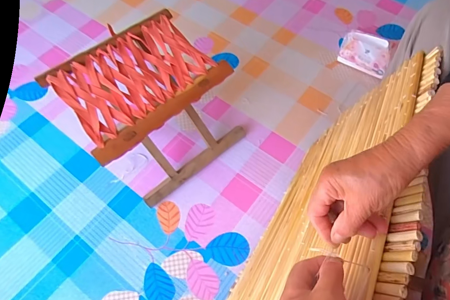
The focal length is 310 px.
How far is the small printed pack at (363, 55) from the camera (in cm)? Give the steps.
Opposite edges: (340, 45), (389, 61)
Actual size ~ 14.4 cm
Apparent size = sqrt((389 - 340)**2 + (61 - 45)**2) = 52 px
Depth = focal length * actual size / apparent size = 310 * 14.4 / 52 = 85.8 cm
